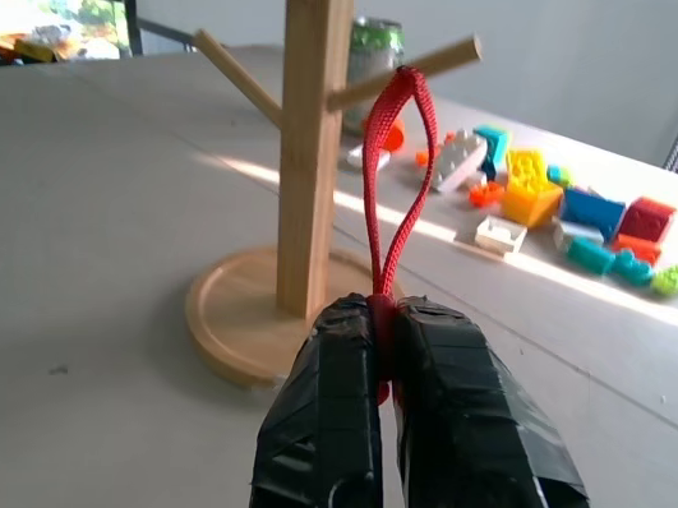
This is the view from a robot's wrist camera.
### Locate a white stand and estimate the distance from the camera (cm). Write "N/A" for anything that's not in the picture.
N/A

